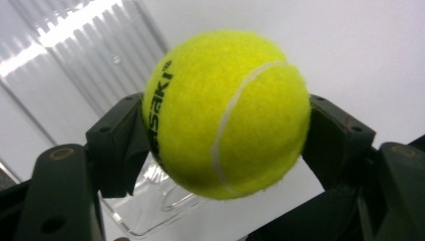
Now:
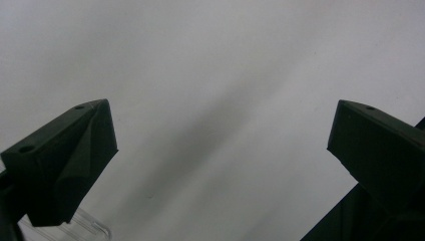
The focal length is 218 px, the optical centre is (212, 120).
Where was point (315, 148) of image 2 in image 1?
[370, 120]
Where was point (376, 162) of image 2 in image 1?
on the gripper
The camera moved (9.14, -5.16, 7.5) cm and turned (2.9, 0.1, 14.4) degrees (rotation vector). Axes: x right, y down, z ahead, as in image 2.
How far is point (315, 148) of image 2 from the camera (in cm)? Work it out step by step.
Match in image 1: (370, 120)
Lens distortion: small
Without the rotation = (370, 120) rotated by (-2.9, -0.1, -14.4) degrees = (365, 92)
Disparity in y = 92 - 148 = -56 px
Pixels from centre = 92 - 120 = -28 px
Depth = (focal length * move down - pixels from centre * move ahead) / disparity = (218 * (-5.16) - (-28) * 7.5) / (-56) = (-1124.88 - (-210)) / (-56) = -914.88 / (-56) = 16.3 cm
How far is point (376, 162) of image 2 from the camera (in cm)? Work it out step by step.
Match in image 1: it moves with the camera, so can't triangulate
Depth by eye ≈ 7.0 cm
